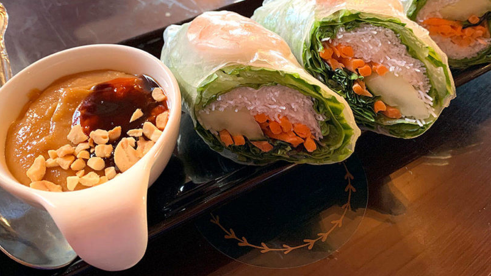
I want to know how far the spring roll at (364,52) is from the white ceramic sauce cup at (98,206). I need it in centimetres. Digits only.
12.9
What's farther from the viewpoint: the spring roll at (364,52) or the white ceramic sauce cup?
spring roll
